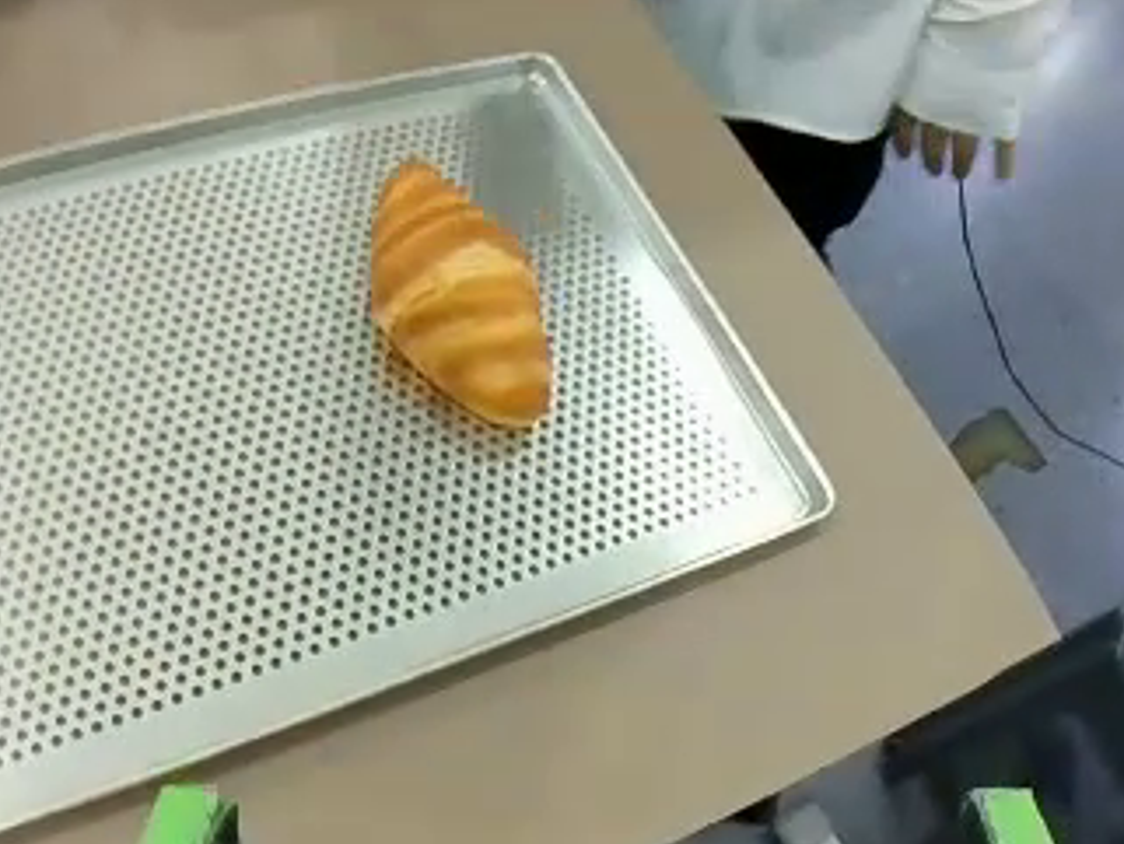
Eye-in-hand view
<question>will need to grip the croissant at (453, 288), how wide is it</question>
<answer>Maybe 7.3 centimetres.</answer>
<question>Estimate how far from the lens the croissant at (453, 288) is.</question>
<answer>I'd estimate 53.5 centimetres.</answer>
